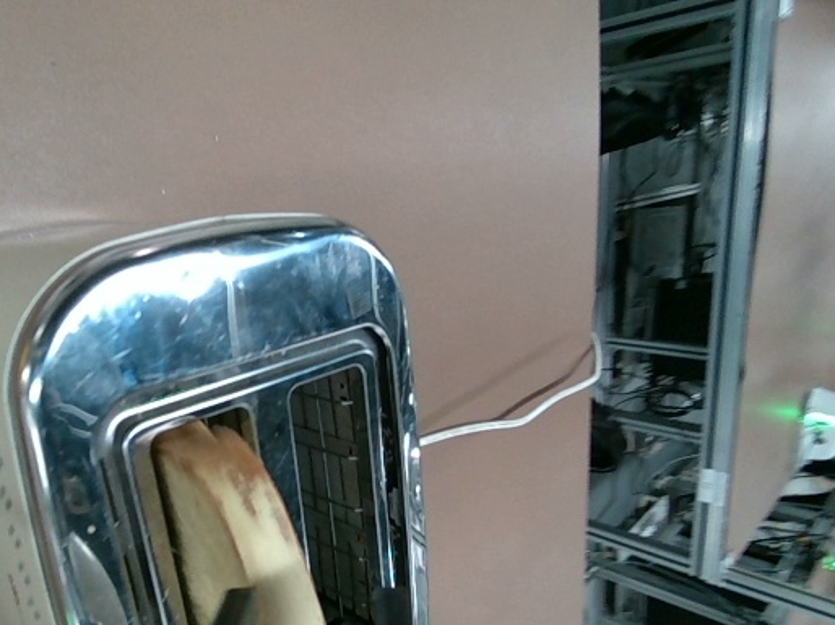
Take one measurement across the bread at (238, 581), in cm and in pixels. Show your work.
True size ≈ 3.9 cm
Edge pixels: (191, 597), (303, 560)
Size in pixels = √((303 - 191)² + (597 - 560)²) = 118 px
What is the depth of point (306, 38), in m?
0.402
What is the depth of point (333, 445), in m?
0.261
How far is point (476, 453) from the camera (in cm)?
61.8
